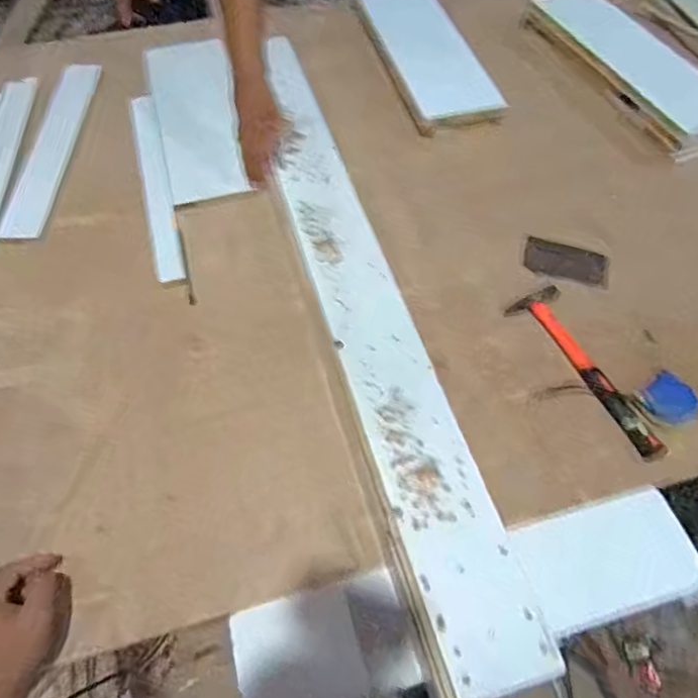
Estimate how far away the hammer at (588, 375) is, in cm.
78.8
